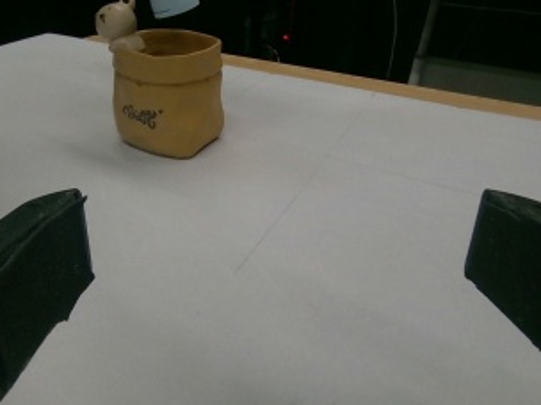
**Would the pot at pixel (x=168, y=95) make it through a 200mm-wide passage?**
Yes

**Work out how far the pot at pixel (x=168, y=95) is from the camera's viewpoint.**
Around 25.9cm

